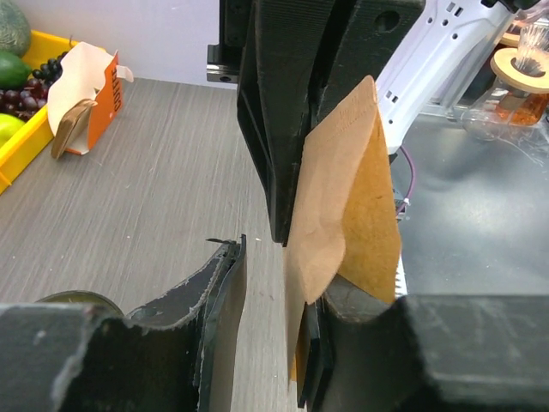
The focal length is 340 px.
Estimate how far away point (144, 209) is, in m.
0.53
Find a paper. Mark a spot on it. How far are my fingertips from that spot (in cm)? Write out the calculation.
Where the fingertips would meet: at (267, 249), depth ≈ 14.9 cm
Paper: at (92, 72), depth ≈ 54.3 cm
Ahead = object depth - fingertip depth = 54.3 - 14.9 = 39.4 cm
Right of the fingertips ≈ -29.5 cm
Down from the fingertips ≈ -23.8 cm
Total distance = √(ahead² + right² + down²) = √(39.4² + (-29.5)² + (-23.8)²) = 54.7 cm
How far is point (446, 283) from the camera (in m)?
0.51
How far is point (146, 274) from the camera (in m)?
0.47
